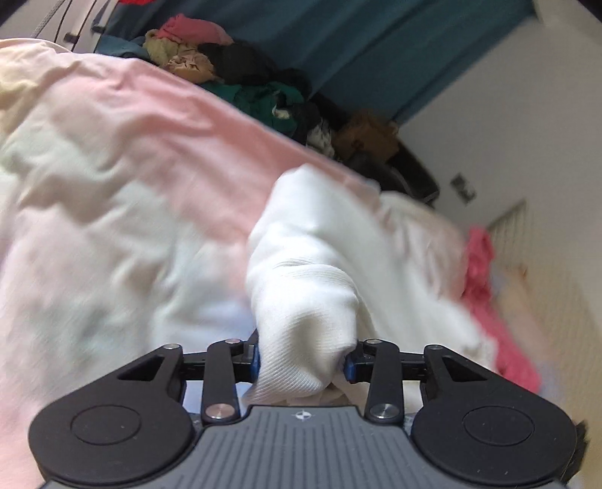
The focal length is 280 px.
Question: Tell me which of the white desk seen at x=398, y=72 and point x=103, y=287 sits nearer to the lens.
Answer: I can't see the white desk here.

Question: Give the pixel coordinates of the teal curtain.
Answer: x=376, y=49

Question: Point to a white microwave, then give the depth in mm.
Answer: The camera can't see the white microwave from here.

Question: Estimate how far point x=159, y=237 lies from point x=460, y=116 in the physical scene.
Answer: Just about 1768 millimetres.

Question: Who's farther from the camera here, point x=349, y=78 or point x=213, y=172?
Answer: It would be point x=349, y=78.

